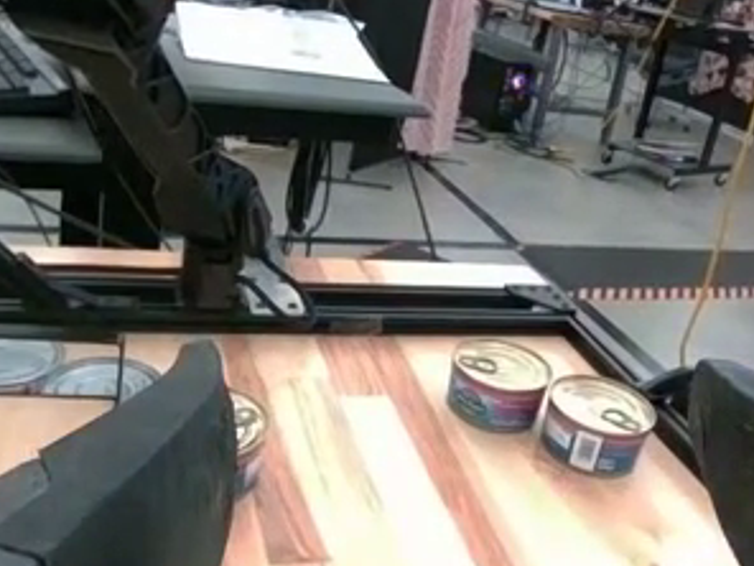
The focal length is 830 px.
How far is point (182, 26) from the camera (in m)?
1.24
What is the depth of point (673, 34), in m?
5.00
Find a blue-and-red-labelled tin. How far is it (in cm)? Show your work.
Pixel: (599, 411)
Opposite edges: (547, 400), (640, 447)
Size in the image = √((640 - 547)² + (447 - 400)²) = 104 px
Actual size ≈ 7.9 cm
Depth = focal length × actual size / size in the image = 830 × 7.9 / 104 = 63.0 cm
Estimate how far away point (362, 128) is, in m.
1.14
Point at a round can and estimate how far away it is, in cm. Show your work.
Pixel: (497, 370)
Opposite edges: (451, 370), (540, 400)
Size in the image = √((540 - 451)² + (400 - 370)²) = 94 px
Actual size ≈ 7.7 cm
Depth = focal length × actual size / size in the image = 830 × 7.7 / 94 = 68.0 cm
